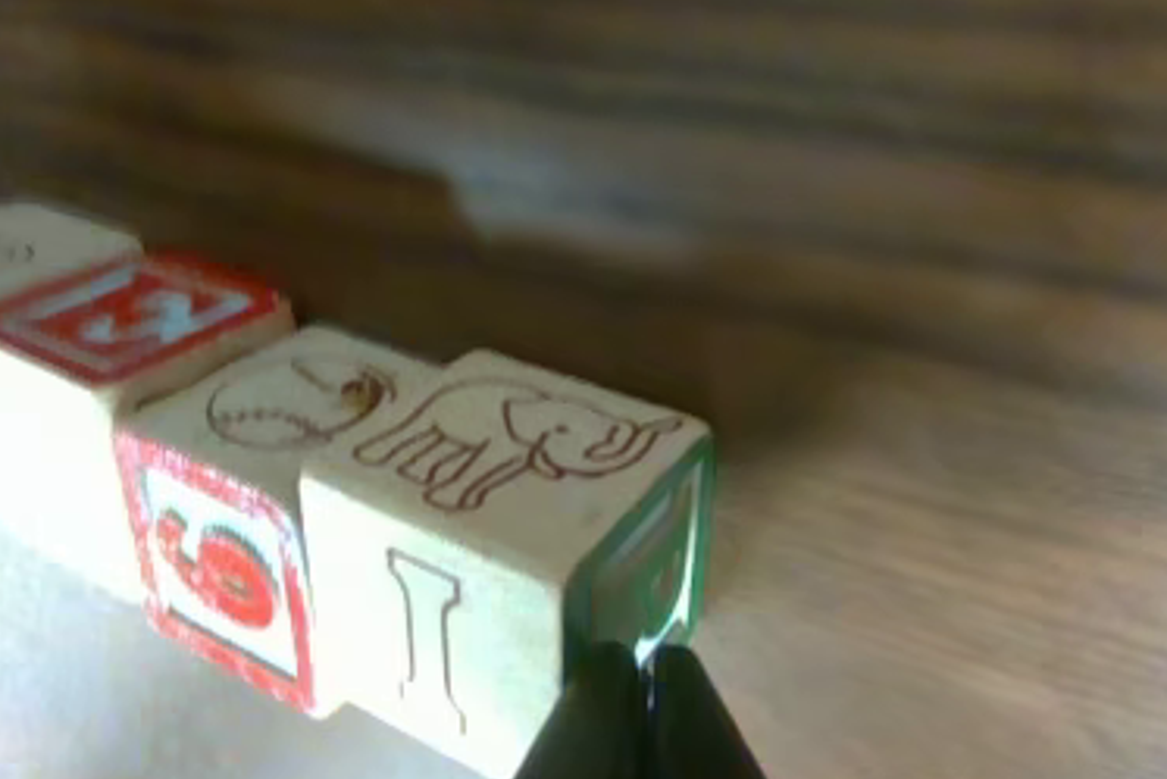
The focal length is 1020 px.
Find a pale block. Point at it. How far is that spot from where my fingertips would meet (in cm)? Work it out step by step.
Where the fingertips would meet: at (630, 694), depth: about 9.5 cm
Pale block: at (123, 330), depth: about 12.4 cm
Ahead = object depth - fingertip depth = 12.4 - 9.5 = 2.9 cm
Right of the fingertips: about -6.2 cm
Down from the fingertips: about -3.4 cm
Total distance = sqrt(ahead^2 + right^2 + down^2) = sqrt(2.9^2 + (-6.2)^2 + (-3.4)^2) = 7.6 cm
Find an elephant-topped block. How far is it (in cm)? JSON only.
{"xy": [505, 508], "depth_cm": 9.5}
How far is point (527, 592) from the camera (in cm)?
8.8
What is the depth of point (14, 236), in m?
0.145
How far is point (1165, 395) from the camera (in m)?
0.087
